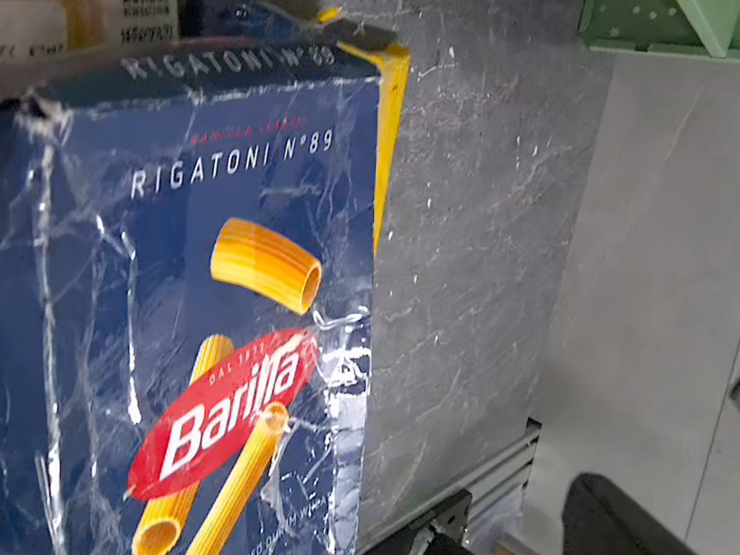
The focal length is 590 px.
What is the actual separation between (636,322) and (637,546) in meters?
0.76

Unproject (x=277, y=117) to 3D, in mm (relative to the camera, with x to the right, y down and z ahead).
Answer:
(-28, -45, 171)

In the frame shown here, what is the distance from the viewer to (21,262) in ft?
0.37

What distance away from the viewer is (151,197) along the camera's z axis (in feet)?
0.46

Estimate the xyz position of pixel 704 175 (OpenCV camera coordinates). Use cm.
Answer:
(38.2, -11.8, 74.8)

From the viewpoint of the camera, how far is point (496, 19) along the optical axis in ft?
1.51

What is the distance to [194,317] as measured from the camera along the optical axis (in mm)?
169

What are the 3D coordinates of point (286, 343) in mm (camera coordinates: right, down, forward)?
(-31, 21, 215)

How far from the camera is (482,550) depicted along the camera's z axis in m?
0.79

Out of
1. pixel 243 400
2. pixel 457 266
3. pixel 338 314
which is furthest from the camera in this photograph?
pixel 457 266

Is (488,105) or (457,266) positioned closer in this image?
(488,105)

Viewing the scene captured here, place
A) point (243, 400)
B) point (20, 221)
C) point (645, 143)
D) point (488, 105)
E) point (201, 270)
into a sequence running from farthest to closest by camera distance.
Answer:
point (645, 143) → point (488, 105) → point (243, 400) → point (201, 270) → point (20, 221)

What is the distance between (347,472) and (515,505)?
2.124 feet

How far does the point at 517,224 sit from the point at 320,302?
0.43 m

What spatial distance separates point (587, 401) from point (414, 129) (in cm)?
54.1

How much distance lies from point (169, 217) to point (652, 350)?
2.475 feet

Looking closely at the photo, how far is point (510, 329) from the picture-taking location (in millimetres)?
679

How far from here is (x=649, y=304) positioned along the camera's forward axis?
2.591 ft

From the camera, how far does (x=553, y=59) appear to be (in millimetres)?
576

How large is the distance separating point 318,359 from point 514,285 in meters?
0.45

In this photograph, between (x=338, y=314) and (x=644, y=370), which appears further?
(x=644, y=370)

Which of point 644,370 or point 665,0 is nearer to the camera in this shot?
point 665,0

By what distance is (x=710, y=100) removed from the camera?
2.422 ft
